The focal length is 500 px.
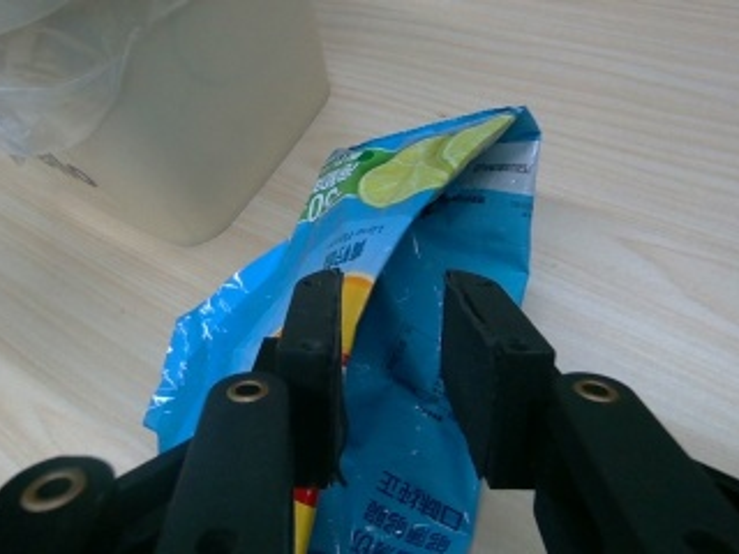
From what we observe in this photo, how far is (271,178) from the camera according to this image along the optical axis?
275 millimetres

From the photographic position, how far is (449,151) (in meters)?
0.16

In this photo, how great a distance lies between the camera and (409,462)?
0.19 m

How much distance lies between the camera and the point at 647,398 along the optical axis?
0.20 metres

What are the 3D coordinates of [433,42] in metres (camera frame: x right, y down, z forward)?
(0.039, -0.144, 0.309)

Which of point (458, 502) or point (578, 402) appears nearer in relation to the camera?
point (578, 402)

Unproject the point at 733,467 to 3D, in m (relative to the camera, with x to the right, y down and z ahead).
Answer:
(0.130, 0.068, 0.183)

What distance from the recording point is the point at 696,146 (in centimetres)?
24.7

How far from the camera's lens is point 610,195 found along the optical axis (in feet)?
0.79

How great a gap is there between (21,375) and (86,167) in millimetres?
111

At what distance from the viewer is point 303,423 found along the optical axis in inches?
2.98

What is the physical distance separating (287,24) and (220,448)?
0.23m

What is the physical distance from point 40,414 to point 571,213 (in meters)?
0.27

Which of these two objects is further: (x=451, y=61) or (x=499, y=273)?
(x=451, y=61)

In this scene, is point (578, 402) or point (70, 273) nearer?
point (578, 402)

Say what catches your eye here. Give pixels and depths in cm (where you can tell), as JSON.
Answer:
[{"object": "tub", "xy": [197, 118], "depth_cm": 21.1}, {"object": "bag", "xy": [439, 195]}]

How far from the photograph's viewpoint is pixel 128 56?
16.9 centimetres

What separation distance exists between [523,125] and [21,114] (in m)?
0.18
